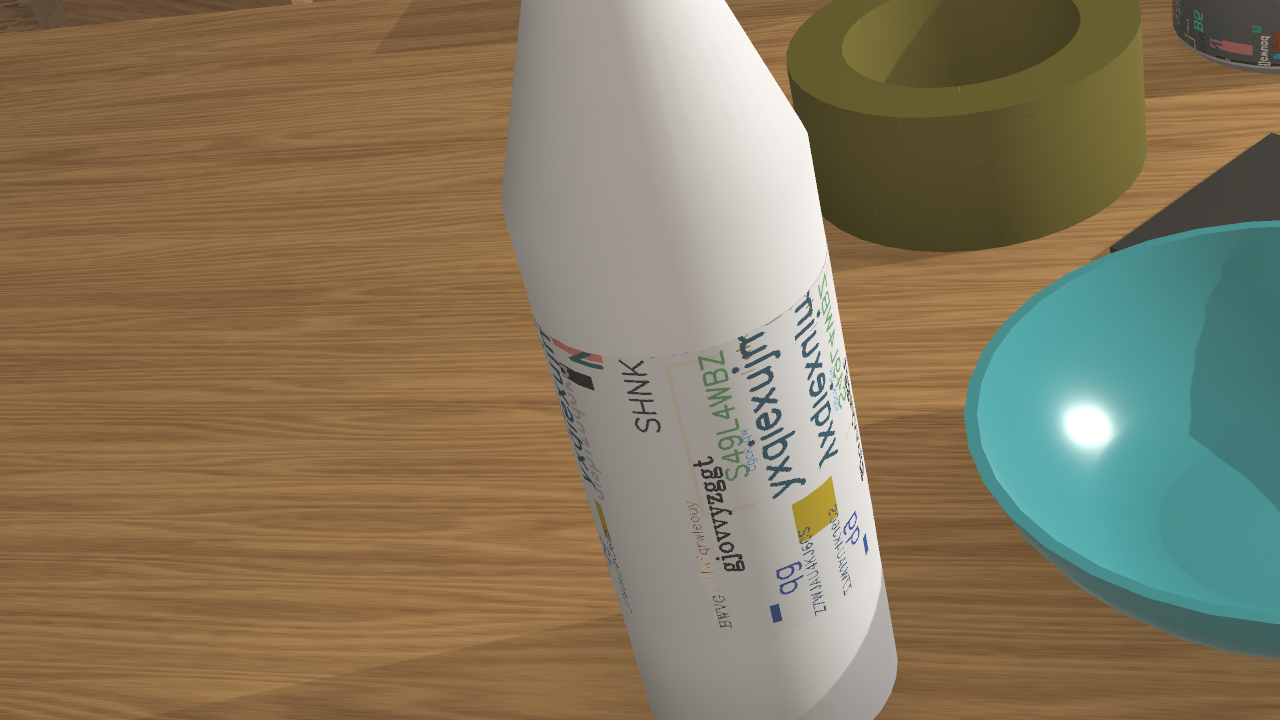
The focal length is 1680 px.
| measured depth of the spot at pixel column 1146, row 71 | 23.3 inches |
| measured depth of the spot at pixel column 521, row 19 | 11.8 inches |
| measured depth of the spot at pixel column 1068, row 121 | 19.8 inches |
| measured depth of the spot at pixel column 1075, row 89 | 19.6 inches |
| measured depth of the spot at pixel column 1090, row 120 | 20.0 inches |
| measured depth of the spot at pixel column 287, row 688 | 16.8 inches |
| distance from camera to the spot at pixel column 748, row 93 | 11.8 inches |
